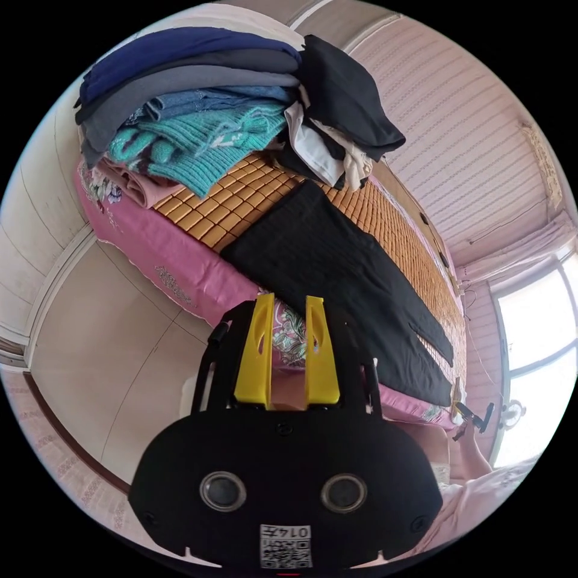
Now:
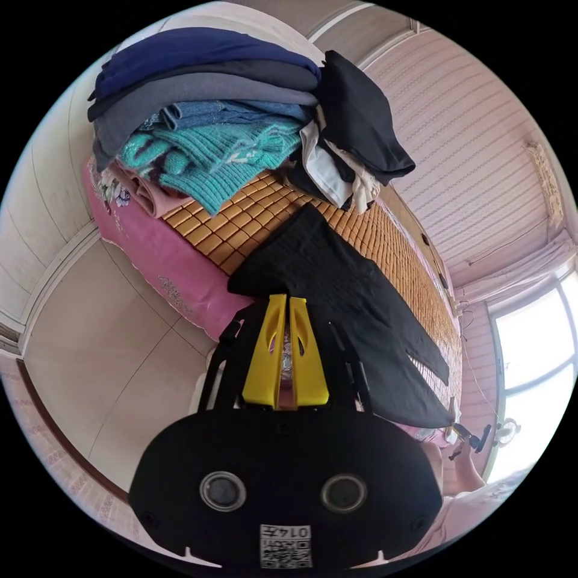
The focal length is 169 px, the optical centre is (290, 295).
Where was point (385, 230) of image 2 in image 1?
[382, 209]
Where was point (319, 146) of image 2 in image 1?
[305, 125]
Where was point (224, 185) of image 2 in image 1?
[211, 168]
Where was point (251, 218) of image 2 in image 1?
[242, 200]
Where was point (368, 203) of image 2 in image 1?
[362, 180]
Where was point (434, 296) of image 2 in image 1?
[435, 275]
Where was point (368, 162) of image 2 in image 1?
[356, 137]
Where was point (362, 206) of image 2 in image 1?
[355, 183]
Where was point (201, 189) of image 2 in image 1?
[189, 174]
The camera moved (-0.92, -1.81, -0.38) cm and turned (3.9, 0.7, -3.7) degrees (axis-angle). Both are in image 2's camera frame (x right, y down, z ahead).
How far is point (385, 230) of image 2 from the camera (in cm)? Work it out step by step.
Match in image 1: (382, 209)
Lens distortion: too large to triangulate
Depth by eye ~ 67.0 cm
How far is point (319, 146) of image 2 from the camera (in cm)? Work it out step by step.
Match in image 1: (305, 125)
Lens distortion: too large to triangulate
Depth by eye ~ 27.2 cm
